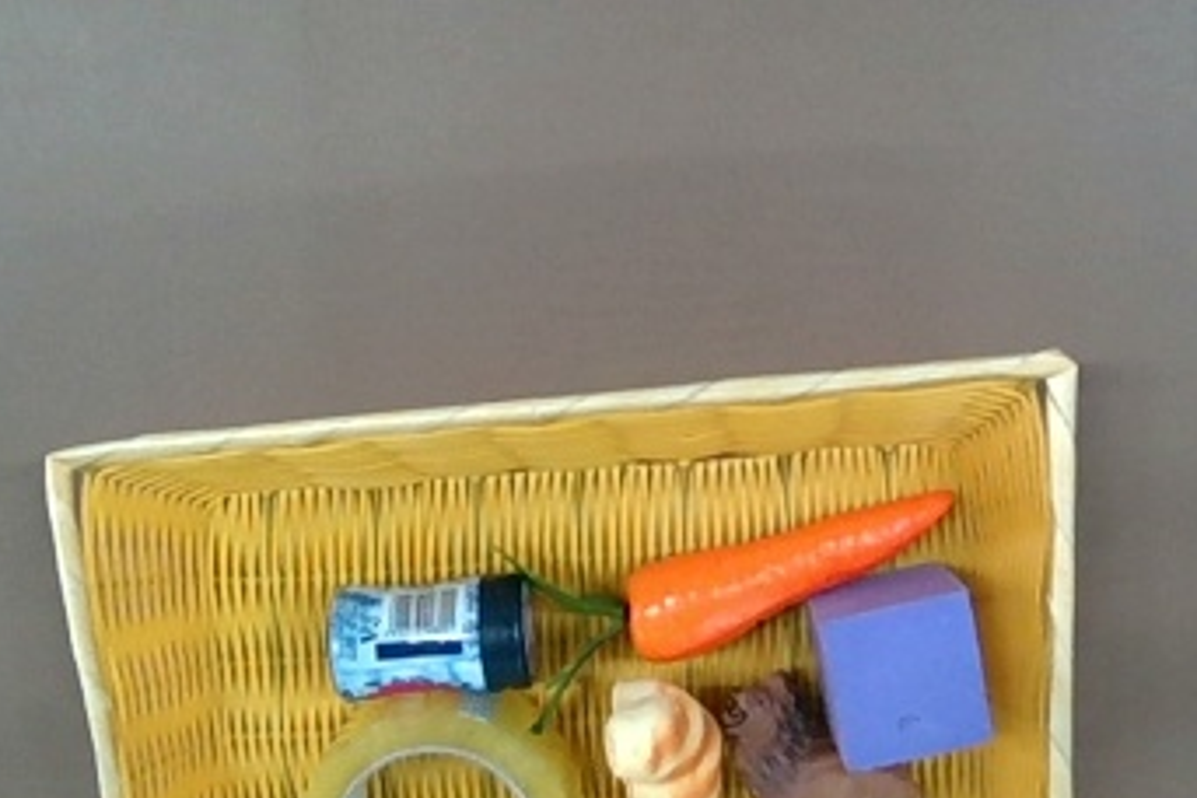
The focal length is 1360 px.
Suppose the robot is aiming for the purple cube at 894,635 but is positioned above the carrot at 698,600 by mistake. To fix this, should it move right or left?
right
To push the purple cube at 894,635 closer to the carrot, which way in the camera image should the gripper shove it, left or right?
left
